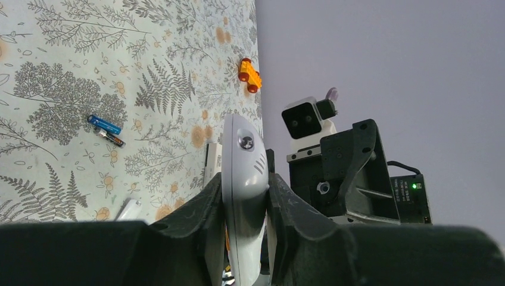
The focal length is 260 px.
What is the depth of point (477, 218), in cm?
68.5
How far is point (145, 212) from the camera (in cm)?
39.8
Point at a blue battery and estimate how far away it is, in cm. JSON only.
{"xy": [97, 121], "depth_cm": 31.7}
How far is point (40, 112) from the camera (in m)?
0.268
